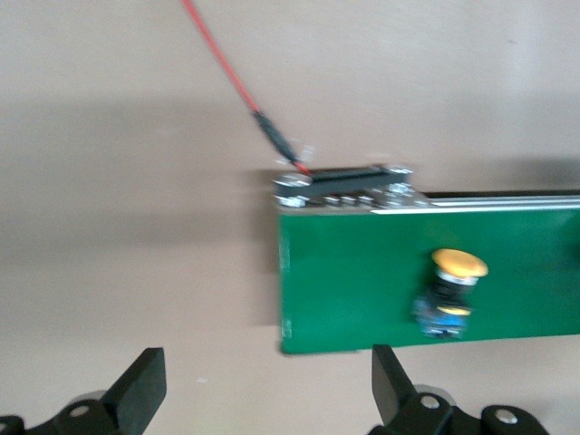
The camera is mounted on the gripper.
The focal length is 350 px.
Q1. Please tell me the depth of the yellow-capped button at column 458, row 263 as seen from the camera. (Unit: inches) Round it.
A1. ~12 in.

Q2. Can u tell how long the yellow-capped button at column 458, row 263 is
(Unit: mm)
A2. ~53 mm.

